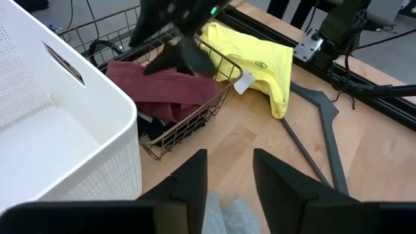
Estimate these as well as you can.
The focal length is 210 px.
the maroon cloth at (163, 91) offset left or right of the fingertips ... 94 millimetres to the left
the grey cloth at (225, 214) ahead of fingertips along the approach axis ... 155 millimetres
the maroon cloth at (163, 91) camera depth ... 373 millimetres
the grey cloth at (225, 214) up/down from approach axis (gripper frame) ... 190 millimetres down
